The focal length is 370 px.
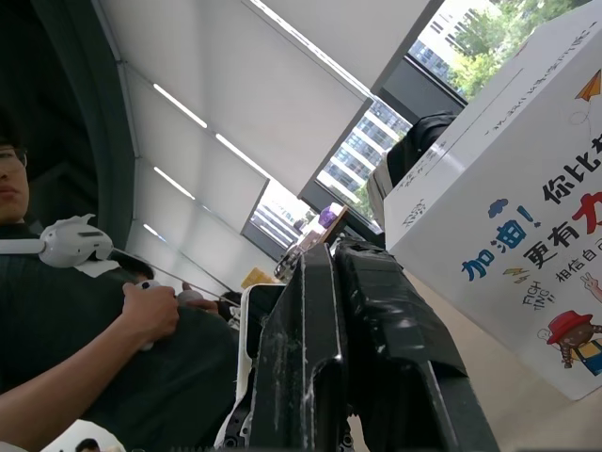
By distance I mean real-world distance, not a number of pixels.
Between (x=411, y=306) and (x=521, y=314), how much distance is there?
17.4cm

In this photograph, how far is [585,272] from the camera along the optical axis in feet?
0.603

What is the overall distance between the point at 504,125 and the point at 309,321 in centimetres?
16.5

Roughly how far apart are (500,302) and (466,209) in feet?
0.187

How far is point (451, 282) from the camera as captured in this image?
19.6cm

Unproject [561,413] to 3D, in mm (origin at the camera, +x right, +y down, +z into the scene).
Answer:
(149, 104, 201)

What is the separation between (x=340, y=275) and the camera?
0.077m

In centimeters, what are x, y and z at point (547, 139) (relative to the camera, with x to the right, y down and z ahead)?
(12.0, -4.0, 17.1)

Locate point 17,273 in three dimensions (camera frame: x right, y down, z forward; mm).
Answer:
(-488, 86, 654)

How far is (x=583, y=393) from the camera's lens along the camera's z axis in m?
0.205

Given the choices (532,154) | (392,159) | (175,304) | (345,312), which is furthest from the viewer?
(392,159)

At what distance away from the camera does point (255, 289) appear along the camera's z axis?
0.621 ft

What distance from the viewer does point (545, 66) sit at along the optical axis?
182 millimetres

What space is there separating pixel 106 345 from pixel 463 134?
0.585m

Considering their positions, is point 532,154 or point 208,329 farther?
point 208,329

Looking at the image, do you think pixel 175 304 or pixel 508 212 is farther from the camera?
pixel 175 304

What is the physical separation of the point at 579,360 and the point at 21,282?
2.538 feet

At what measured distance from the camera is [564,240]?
7.14 inches

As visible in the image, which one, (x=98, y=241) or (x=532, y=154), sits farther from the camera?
(x=98, y=241)

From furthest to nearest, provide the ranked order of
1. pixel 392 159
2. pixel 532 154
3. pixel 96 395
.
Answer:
pixel 392 159 > pixel 96 395 > pixel 532 154

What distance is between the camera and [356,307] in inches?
2.53

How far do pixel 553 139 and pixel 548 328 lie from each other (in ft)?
0.332

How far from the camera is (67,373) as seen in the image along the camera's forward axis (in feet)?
1.766
